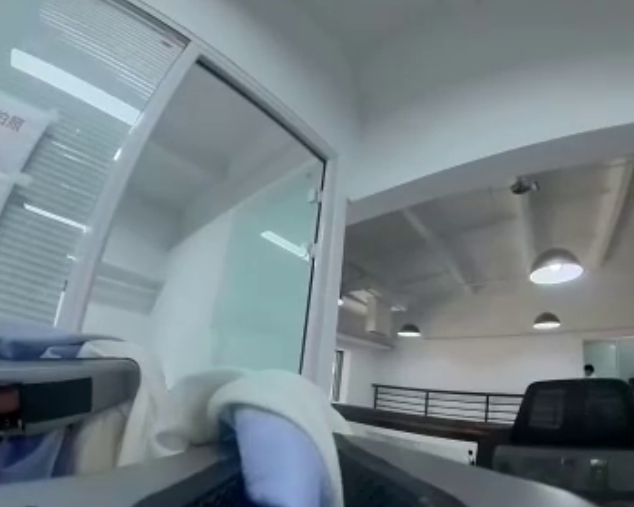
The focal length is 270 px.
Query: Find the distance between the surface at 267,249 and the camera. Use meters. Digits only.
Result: 1.24
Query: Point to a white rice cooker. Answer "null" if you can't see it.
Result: null
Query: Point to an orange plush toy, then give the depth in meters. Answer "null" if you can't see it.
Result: null
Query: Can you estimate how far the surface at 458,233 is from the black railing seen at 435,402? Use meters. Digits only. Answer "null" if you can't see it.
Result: 4.34
